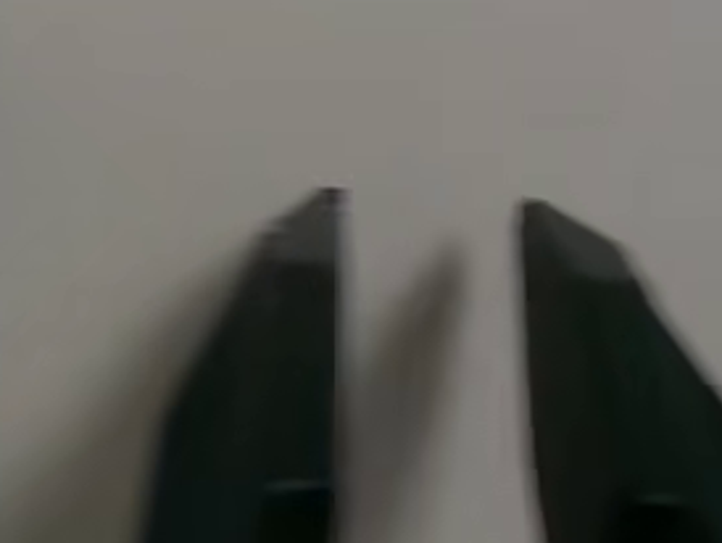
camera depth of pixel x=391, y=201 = 14 centimetres
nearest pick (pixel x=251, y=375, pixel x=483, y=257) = pixel x=251, y=375
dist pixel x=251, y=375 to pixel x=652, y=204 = 7 centimetres
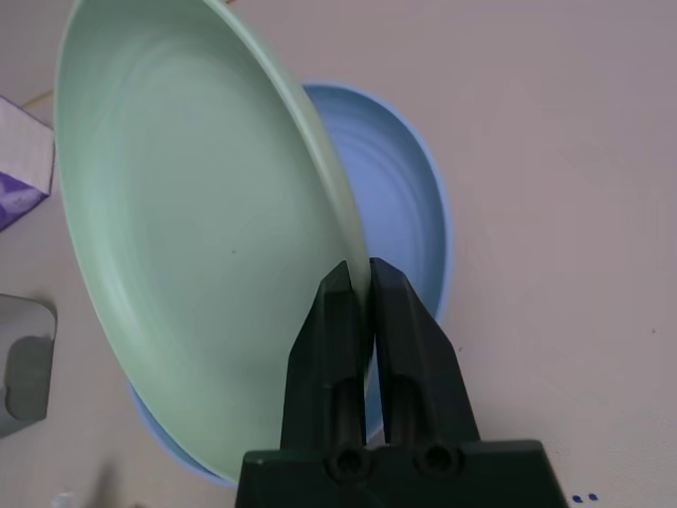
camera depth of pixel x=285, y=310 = 16 centimetres
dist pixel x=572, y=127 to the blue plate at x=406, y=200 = 9 centimetres
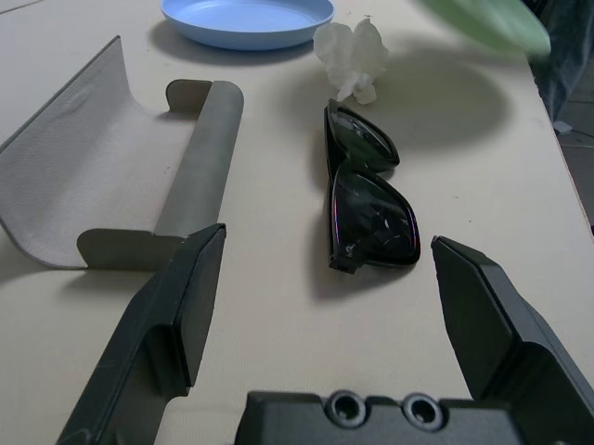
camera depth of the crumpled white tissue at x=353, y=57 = 30 centimetres
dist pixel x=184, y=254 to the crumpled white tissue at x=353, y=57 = 26 centimetres
